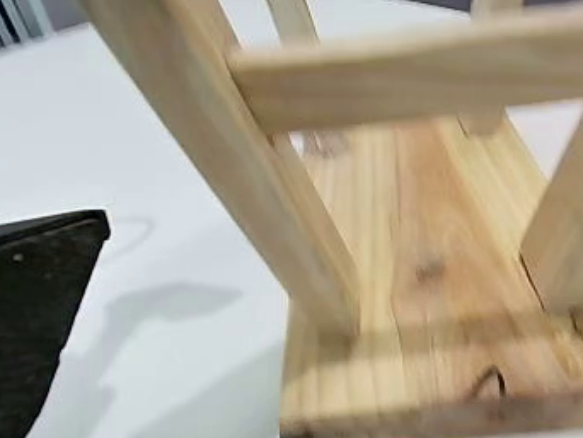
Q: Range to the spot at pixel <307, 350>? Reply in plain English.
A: 8.2 inches or so.
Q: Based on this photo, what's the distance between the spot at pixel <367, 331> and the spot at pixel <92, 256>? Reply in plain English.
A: It comes to 5.2 inches.
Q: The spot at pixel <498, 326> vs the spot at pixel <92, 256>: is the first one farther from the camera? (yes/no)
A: Yes
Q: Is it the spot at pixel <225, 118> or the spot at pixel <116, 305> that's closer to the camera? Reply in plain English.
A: The closer one is the spot at pixel <225, 118>.
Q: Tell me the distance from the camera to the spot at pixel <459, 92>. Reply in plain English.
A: Its depth is about 4.9 inches.
